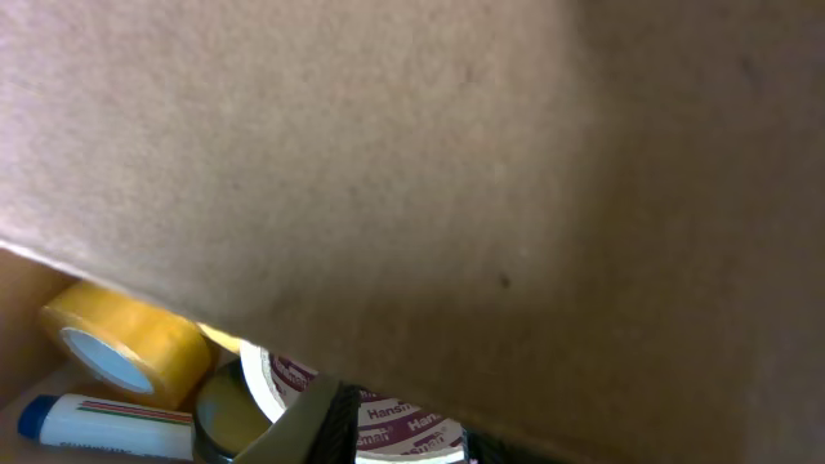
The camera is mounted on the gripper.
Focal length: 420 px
Lining my fingers up with the yellow tape roll located at (138, 346) takes a sideways move of 8.9 cm left.
I need to move sideways to line up with the white tape roll located at (405, 436), and the move is 0.1 cm left.
Moving straight along its axis, the tool tip reaches the level of the yellow tape roll located at (138, 346) after 3.6 cm.
Pointing the TCP at the white tape roll located at (405, 436) means moving it in the image down.
